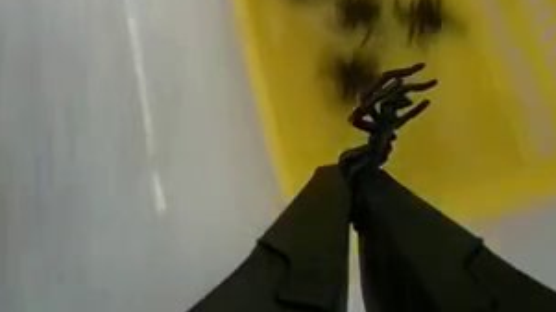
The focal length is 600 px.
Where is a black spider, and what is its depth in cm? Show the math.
Position in the image: (353, 67)
Edges: (335, 83), (377, 64)
Size in pixels = √((377 − 335)² + (83 − 64)²) = 46 px
Physical size ≈ 1.9 cm
Distance = focal length × physical size ÷ size in pixels = 600 × 1.9 ÷ 46 = 24.8 cm
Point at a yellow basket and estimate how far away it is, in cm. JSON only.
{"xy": [529, 132], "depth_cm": 23.1}
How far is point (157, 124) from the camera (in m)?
0.233
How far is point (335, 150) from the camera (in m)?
0.228
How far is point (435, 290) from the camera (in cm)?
6.5
